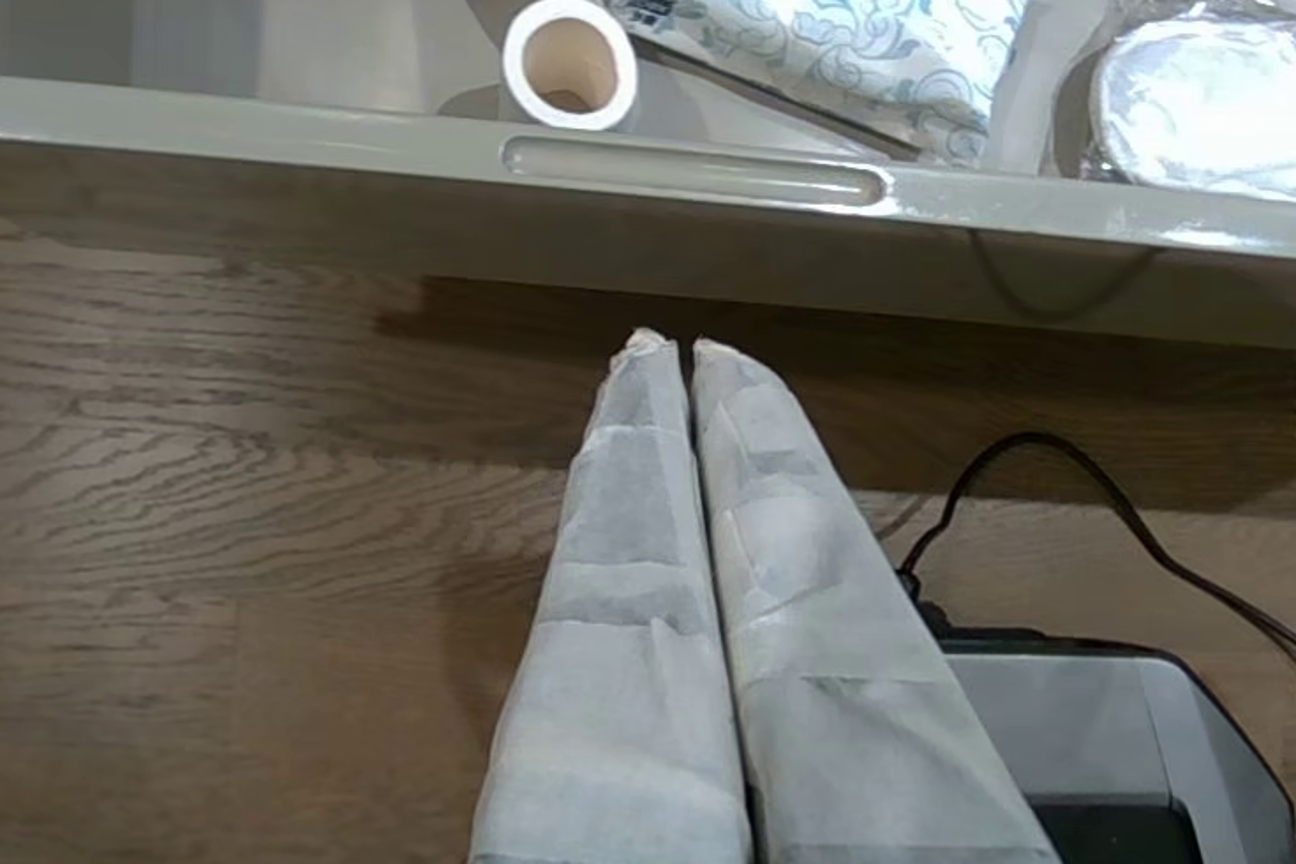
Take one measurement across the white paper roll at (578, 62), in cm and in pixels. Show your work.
Real size: about 5.6 cm
Endpoints: (501, 62), (635, 62)
Size in the image = 635 - 501 = 134 px
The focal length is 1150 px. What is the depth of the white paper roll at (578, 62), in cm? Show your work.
Depth = focal length * real size / size in the image = 1150 * 5.6 / 134 = 48.1 cm
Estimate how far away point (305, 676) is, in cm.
94.6
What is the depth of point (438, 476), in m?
0.957
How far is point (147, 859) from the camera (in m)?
0.931
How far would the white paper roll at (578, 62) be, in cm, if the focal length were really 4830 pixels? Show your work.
Depth = focal length * real size / size in the image = 4830 * 5.6 / 134 = 201.9 cm
